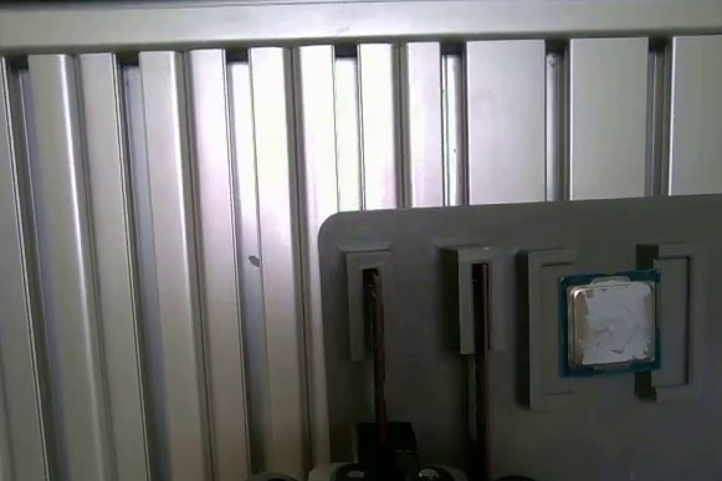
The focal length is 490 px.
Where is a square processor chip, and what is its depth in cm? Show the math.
Location: (608, 311)
Edges: (608, 274), (611, 371)
Size in pixels = √((611 - 608)² + (371 - 274)²) = 97 px
Physical size ≈ 3.5 cm
Distance = focal length · physical size / size in pixels = 490 · 3.5 / 97 = 17.7 cm
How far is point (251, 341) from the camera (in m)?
0.190
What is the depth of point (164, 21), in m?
0.176
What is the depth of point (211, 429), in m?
0.191
